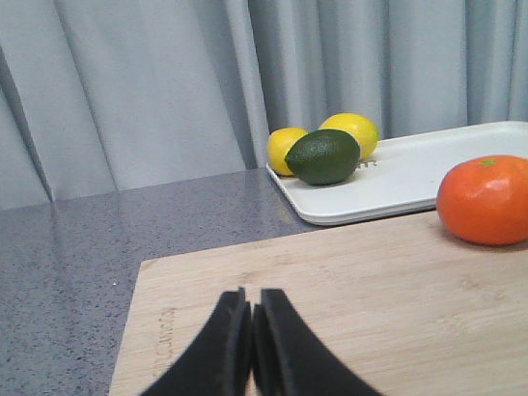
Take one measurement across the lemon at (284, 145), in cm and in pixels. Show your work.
Real size ≈ 6.0 cm
Edges: (275, 172), (290, 128)
Size in the image = √((290 − 275)² + (172 − 128)²) = 46 px
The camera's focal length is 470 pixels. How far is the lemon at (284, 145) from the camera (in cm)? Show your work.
Depth = focal length × real size ÷ size in the image = 470 × 6.0 ÷ 46 = 61.3 cm
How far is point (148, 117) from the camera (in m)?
0.66
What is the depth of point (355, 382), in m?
0.08
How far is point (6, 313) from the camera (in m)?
0.37
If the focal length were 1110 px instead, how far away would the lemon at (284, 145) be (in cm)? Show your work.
Depth = focal length × real size ÷ size in the image = 1110 × 6.0 ÷ 46 = 144.8 cm
